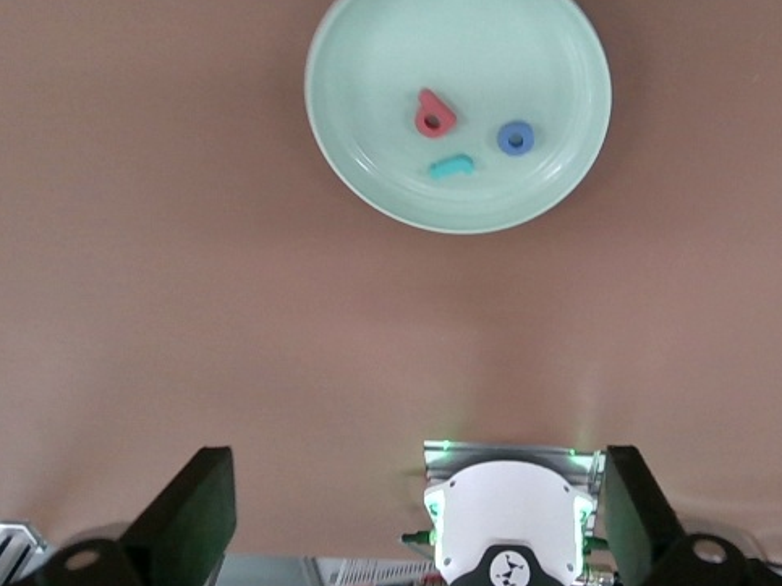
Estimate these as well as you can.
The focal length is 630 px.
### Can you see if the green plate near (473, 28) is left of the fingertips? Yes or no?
no

